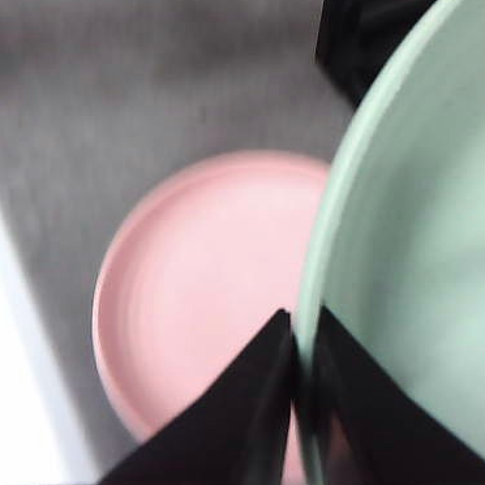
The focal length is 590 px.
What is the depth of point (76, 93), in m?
0.45
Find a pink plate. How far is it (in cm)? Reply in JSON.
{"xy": [204, 260], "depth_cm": 39.2}
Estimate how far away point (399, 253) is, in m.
0.14
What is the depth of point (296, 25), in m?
0.49
